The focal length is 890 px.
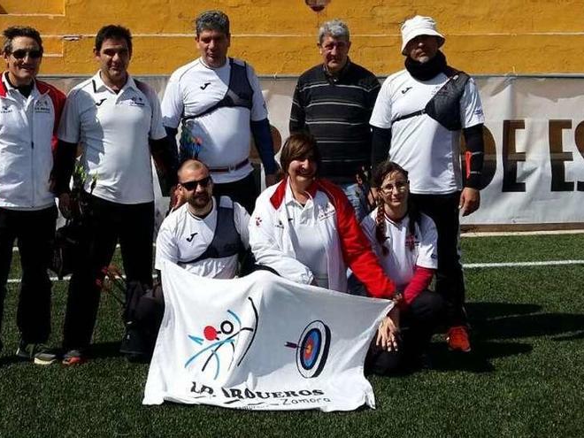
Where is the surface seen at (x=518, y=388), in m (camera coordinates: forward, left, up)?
(4.51, -1.13, -0.85)

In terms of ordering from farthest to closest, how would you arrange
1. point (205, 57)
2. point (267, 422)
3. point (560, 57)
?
point (560, 57) > point (205, 57) > point (267, 422)

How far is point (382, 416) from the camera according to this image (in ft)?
13.6

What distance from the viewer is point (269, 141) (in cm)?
532

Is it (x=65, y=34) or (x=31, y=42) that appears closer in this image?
(x=31, y=42)

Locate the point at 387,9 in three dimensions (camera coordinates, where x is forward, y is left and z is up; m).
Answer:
(12.20, -1.30, 2.86)

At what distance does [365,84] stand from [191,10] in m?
7.24

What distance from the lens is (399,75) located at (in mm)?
5224

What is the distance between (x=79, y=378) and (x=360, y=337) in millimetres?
1506

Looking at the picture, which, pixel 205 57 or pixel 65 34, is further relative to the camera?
pixel 65 34

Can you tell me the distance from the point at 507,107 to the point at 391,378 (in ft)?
17.5

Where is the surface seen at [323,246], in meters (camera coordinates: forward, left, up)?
(4.71, -0.17, -0.14)

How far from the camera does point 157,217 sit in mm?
8876

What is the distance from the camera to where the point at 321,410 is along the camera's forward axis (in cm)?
420

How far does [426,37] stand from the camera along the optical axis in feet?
16.5

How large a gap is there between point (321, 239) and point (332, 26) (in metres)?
1.26

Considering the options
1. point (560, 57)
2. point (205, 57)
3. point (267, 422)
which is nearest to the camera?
point (267, 422)

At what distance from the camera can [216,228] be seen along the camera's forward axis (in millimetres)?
4765

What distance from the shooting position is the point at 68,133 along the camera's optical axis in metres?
4.78

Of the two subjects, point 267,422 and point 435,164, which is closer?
point 267,422

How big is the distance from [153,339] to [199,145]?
1.11 meters

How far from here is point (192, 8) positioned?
11.9m

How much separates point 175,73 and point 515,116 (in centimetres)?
518
